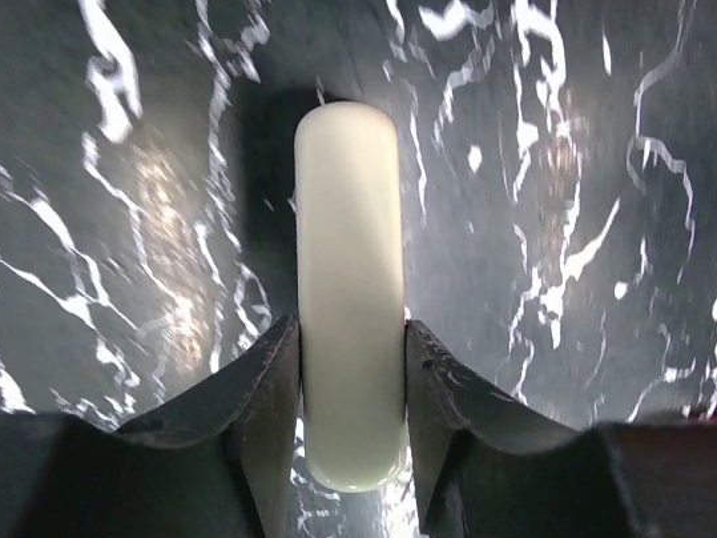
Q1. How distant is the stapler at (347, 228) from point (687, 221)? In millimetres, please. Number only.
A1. 161

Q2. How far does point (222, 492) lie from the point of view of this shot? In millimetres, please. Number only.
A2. 62

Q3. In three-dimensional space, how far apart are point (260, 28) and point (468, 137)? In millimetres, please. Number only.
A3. 80

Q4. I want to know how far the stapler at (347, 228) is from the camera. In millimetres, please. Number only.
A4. 134

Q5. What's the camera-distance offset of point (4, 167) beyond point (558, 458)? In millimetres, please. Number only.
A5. 117

